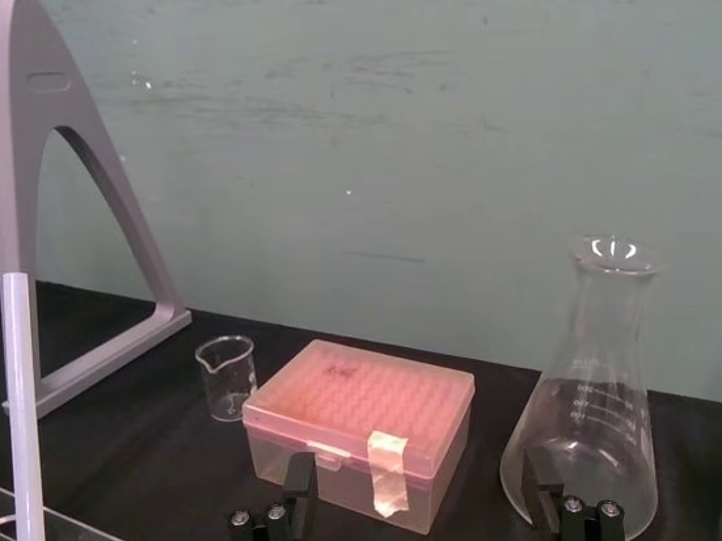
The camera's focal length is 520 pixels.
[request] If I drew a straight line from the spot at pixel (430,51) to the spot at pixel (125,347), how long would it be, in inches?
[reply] 17.7 inches.
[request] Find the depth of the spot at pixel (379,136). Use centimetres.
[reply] 66.0 centimetres.
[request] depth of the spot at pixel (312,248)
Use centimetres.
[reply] 76.5 centimetres.
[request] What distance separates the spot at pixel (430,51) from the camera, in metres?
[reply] 0.596 metres.
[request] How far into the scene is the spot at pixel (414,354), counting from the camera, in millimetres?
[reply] 433 millimetres.
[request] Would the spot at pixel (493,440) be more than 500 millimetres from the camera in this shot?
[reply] No.
